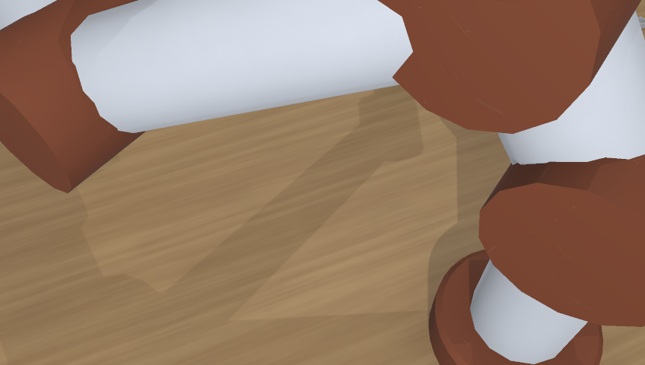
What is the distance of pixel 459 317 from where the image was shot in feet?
1.18

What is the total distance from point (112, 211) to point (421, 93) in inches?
12.80

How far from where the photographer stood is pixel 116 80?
0.823ft

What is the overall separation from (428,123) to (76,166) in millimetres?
337

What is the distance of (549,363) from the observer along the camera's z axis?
34.0cm

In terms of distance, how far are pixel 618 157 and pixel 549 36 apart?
0.227 ft

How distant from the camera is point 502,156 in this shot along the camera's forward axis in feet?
1.61

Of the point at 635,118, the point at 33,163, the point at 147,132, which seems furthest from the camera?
the point at 147,132

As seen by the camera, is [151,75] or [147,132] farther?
[147,132]

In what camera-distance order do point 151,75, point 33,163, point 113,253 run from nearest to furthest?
point 151,75
point 33,163
point 113,253

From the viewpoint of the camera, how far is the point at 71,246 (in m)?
0.43

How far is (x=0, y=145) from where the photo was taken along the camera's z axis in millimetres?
498

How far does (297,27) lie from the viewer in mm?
213

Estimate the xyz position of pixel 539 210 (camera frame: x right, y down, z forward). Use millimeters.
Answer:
(88, 11, 220)

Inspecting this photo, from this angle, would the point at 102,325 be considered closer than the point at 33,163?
No

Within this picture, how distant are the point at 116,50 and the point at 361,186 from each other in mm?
265

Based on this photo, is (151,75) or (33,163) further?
(33,163)

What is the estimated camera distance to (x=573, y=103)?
0.653 feet

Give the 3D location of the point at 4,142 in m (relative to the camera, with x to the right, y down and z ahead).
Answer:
(-0.177, -0.022, 0.303)

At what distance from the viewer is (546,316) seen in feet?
0.95

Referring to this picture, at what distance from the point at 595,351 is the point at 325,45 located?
0.888ft

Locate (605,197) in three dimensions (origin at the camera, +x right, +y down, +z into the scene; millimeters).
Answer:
(103, 5, 197)
